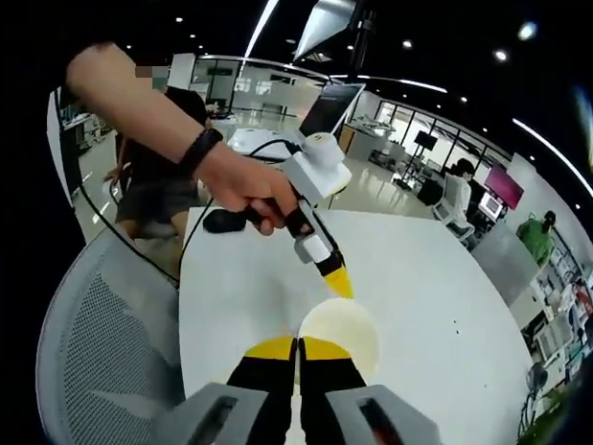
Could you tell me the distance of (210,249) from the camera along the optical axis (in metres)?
0.380

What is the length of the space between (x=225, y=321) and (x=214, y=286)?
0.231 feet

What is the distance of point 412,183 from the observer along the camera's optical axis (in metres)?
4.322

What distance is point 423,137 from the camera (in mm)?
3306

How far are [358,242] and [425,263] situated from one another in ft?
0.872

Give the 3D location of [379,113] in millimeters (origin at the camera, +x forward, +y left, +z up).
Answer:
(5232, -2570, 3449)

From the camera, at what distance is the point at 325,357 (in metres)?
0.080

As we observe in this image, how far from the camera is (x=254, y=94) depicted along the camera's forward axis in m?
4.878

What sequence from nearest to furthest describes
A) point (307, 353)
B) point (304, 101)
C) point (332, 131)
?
point (307, 353), point (332, 131), point (304, 101)

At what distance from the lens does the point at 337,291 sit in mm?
237

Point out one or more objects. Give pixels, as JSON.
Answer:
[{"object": "grey mesh chair", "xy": [103, 377]}, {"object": "cable", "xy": [184, 248]}]

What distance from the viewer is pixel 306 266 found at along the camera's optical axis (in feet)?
1.355

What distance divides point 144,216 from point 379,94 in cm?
675.0

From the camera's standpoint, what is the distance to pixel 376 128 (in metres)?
4.377

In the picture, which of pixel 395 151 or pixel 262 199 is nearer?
pixel 262 199

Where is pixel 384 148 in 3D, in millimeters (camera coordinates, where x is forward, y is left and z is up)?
(4735, -2325, 2016)

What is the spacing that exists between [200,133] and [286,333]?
0.992 feet

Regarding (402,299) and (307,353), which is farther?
(402,299)
